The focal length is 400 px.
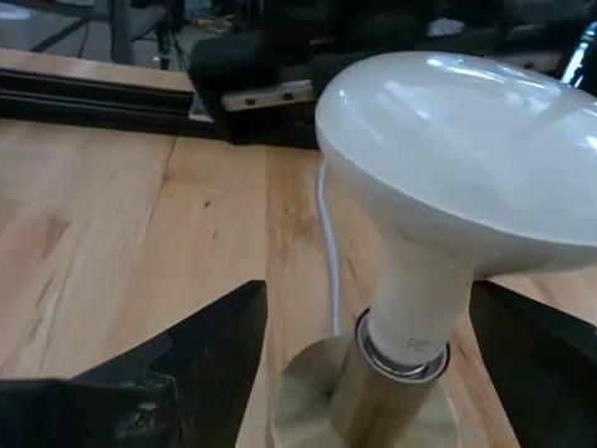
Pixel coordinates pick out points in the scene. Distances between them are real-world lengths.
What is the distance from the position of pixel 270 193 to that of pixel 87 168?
0.159 m

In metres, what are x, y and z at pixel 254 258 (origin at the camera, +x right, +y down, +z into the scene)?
(-0.032, 0.025, 0.303)

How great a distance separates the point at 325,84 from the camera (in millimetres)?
184

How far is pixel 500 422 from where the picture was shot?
0.716ft

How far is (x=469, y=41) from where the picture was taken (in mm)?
181

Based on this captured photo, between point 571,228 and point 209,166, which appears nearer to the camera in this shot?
point 571,228

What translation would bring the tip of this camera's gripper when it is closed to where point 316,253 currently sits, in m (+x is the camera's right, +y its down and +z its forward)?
(-0.006, 0.003, 0.208)

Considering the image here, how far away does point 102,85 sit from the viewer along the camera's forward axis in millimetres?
462

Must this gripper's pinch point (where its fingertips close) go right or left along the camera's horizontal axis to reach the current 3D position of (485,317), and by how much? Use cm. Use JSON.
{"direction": "right", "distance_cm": 2.5}

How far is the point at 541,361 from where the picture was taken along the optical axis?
7.2 cm

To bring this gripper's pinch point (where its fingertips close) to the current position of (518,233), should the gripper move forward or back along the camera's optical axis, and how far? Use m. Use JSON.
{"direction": "back", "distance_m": 0.036}

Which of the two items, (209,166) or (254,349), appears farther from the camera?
(209,166)

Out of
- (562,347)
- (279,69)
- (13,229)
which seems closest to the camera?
(562,347)

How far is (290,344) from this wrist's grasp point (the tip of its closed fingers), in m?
0.151

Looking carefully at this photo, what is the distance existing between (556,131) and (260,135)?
174mm

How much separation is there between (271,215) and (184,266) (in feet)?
0.294

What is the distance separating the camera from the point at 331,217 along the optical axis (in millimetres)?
356

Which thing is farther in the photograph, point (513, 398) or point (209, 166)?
point (209, 166)

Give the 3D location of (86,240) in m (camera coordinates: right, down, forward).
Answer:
(-0.148, 0.012, 0.297)

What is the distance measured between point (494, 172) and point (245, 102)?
163 millimetres

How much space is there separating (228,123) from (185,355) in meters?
0.177

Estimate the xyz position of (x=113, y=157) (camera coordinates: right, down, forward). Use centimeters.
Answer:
(-16.9, -6.1, 38.7)

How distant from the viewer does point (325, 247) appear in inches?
12.69

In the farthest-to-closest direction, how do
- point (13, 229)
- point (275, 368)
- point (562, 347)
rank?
point (13, 229), point (275, 368), point (562, 347)

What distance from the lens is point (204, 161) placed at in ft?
1.320

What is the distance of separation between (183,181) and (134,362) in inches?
12.64

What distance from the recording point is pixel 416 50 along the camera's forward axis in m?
0.182
